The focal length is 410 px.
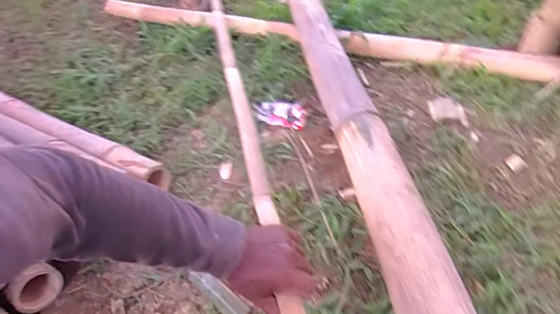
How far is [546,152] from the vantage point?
0.815m

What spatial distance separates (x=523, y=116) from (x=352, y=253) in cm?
52.0

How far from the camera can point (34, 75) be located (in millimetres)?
1479

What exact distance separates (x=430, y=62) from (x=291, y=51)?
397 millimetres

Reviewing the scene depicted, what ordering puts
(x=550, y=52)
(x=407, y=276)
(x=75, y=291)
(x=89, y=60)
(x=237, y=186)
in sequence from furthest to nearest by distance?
1. (x=89, y=60)
2. (x=550, y=52)
3. (x=237, y=186)
4. (x=75, y=291)
5. (x=407, y=276)

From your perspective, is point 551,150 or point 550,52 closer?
point 551,150

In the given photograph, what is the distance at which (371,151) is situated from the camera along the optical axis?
0.664m

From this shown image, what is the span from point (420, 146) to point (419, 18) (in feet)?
1.983

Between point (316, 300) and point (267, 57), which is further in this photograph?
point (267, 57)

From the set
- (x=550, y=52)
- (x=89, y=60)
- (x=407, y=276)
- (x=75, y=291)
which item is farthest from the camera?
(x=89, y=60)

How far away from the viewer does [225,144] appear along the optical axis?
96.2 centimetres

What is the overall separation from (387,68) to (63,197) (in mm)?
949

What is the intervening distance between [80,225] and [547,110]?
0.957 meters

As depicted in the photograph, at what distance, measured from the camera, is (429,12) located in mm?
1328

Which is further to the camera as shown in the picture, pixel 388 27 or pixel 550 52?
pixel 388 27

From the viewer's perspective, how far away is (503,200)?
748 millimetres

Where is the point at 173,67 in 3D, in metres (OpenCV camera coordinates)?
(-0.331, -0.278, 1.263)

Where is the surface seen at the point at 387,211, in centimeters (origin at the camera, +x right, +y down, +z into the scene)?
(14.9, 7.5, 56.5)

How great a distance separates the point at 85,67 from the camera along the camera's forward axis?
55.42 inches

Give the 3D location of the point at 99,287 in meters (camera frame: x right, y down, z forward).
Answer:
(-0.334, 0.242, 0.755)

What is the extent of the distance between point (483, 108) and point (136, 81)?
3.294ft

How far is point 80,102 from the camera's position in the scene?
1.254 meters

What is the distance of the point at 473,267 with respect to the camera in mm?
647
